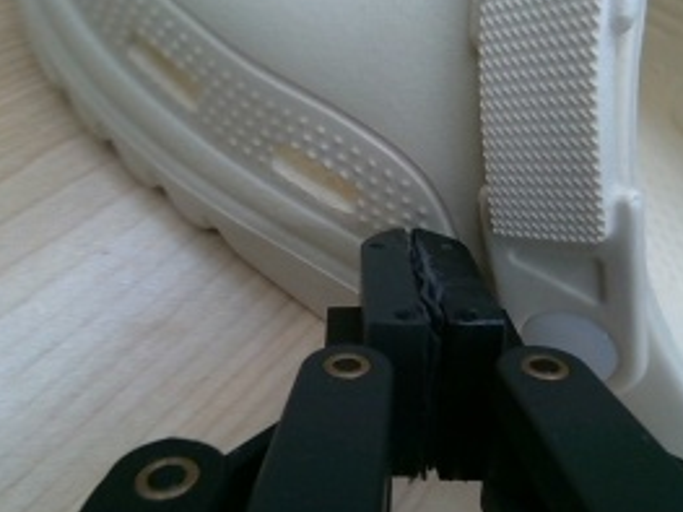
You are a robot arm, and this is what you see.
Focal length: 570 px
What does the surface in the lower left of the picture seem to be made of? It seems to be made of pale wood with a visible grain.
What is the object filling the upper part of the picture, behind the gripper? An off-white clog
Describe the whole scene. A black gripper with its jaws closed reaches up from the bottom of the picture. Just beyond it, an off-white clog with a textured strap and a bumpy side panel rests on a light wood-grain surface.
Of point (219,479) and the clog near (349,76), which lies nearer to the camera? Point (219,479).
